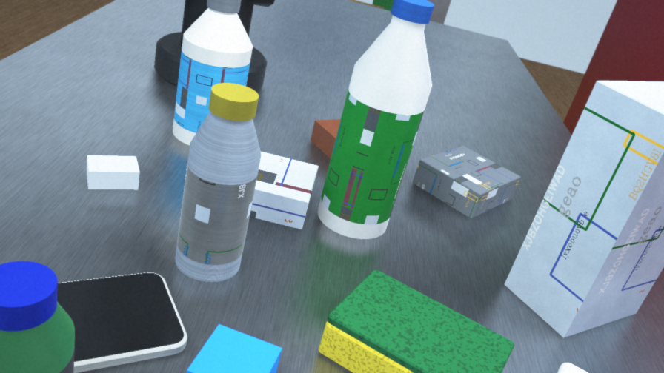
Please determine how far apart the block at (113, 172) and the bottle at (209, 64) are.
I'd say 13.6 cm.
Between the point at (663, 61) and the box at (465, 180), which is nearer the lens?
The box at (465, 180), it seems.
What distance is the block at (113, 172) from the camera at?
It's roughly 50.0 cm from the lens.
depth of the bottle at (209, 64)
About 56.4 cm.
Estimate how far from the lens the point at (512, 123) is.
Somewhere near 88.4 cm.
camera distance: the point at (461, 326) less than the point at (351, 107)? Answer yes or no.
Yes
